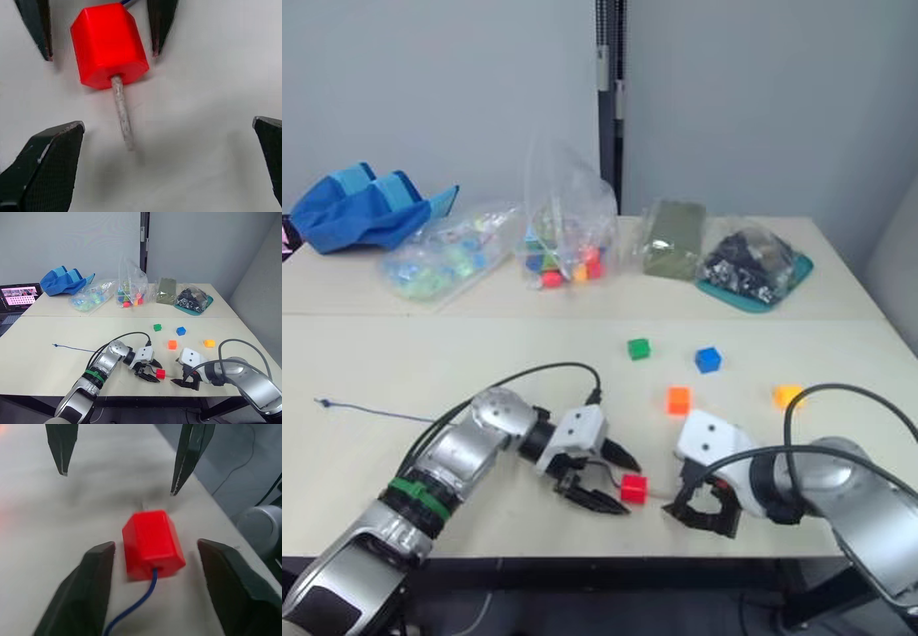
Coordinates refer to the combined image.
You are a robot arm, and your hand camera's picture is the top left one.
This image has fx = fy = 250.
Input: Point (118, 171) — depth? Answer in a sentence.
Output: The depth of point (118, 171) is 4.6 in.
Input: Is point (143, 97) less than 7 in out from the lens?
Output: Yes.
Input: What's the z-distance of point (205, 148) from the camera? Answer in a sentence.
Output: The camera sees point (205, 148) at a depth of 4.9 in.
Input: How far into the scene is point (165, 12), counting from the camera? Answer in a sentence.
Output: Point (165, 12) lies at roughly 4.5 in from the camera.
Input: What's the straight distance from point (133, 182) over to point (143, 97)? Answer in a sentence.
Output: The estimated distance from point (143, 97) to point (133, 182) is 1.7 in.
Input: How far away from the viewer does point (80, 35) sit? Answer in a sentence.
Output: Relative to the camera, point (80, 35) sits at a depth of 4.5 in.
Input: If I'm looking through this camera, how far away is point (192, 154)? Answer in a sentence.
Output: Point (192, 154) is at a depth of 4.9 in.
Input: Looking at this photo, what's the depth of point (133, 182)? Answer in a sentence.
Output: The camera depth at point (133, 182) is 4.6 in.
